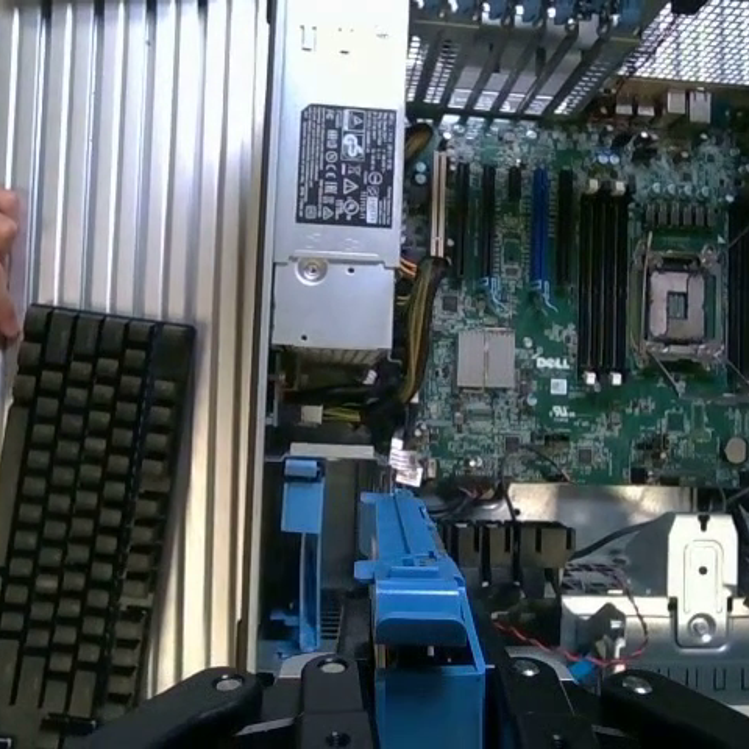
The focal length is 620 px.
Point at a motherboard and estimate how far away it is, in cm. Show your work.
Pixel: (607, 342)
Endpoints: (593, 483), (597, 125)
Span in pixels = √((597 - 593)² + (483 - 125)²) = 358 px
Actual span ≈ 28.5 cm
Distance from the camera = focal length · actual span / span in pixels = 620 · 28.5 / 358 = 49.4 cm
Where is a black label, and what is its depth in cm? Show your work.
Pixel: (347, 144)
Endpoints: (343, 225), (350, 109)
Span in pixels = √((350 - 343)² + (225 - 109)²) = 116 px
Actual span ≈ 6.3 cm
Distance from the camera = focal length · actual span / span in pixels = 620 · 6.3 / 116 = 33.7 cm
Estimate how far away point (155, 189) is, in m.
0.49
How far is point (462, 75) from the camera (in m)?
0.43
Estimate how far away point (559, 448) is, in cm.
47.8
